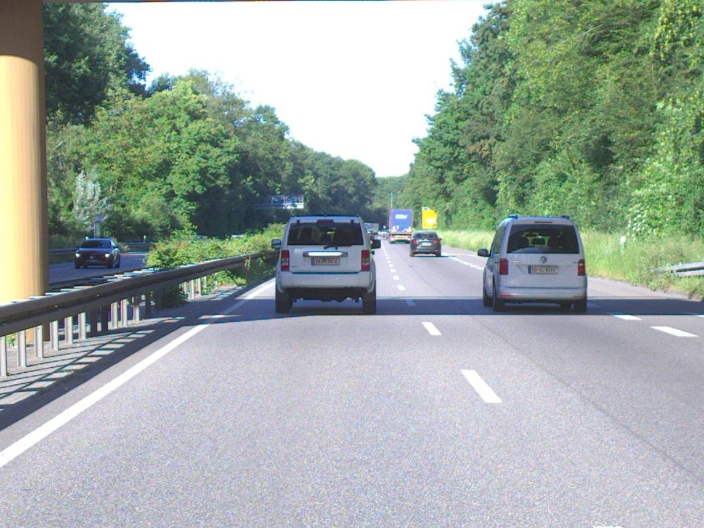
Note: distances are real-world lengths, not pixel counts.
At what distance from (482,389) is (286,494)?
8087 millimetres

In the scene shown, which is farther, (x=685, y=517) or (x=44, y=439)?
(x=44, y=439)

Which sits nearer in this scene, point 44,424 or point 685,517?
point 685,517

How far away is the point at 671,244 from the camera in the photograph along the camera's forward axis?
210ft

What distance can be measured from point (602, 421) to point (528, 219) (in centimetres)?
2209

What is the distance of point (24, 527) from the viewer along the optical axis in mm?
10677

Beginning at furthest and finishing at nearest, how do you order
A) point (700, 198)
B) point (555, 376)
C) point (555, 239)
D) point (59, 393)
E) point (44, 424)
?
point (700, 198), point (555, 239), point (555, 376), point (59, 393), point (44, 424)

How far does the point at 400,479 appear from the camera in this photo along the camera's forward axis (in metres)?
12.9

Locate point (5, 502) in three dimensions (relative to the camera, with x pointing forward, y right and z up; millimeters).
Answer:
(11614, -1904, -1301)

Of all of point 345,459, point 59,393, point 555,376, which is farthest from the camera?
point 555,376

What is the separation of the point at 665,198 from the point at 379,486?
212 ft

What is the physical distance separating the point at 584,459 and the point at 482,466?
0.85 m

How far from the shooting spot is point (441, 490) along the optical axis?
12325 mm

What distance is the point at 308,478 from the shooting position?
12.8 meters

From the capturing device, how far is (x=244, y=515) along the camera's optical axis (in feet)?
36.5

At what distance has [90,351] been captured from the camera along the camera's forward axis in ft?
84.5

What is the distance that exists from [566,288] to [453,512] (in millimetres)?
26807

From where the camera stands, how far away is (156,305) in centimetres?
3664

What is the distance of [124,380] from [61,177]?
28.4 ft

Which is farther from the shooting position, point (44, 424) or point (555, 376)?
point (555, 376)

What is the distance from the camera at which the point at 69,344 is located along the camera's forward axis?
26.6 m

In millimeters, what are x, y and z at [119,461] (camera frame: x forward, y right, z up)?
(13652, -1502, -1270)

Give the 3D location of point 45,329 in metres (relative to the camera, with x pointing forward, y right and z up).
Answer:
(24.04, -3.49, -0.74)
